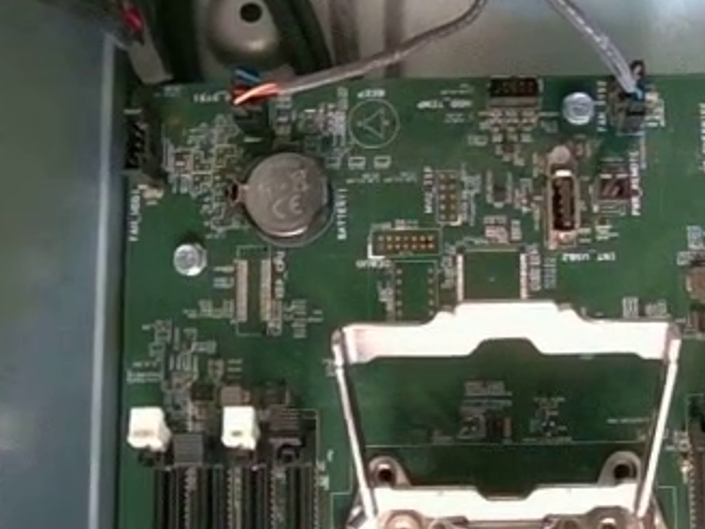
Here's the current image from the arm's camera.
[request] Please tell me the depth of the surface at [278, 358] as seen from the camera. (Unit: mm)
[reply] Roughly 206 millimeters.
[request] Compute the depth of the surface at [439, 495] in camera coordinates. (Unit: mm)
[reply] Estimated at 182 millimeters.
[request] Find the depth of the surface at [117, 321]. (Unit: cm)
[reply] 21.3 centimeters.
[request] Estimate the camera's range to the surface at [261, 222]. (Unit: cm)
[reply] About 20.6 centimeters from the camera.
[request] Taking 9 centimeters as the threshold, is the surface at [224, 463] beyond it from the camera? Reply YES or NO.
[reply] YES
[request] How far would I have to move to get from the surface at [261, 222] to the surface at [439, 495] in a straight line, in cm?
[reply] I'd say 7.6 centimeters.
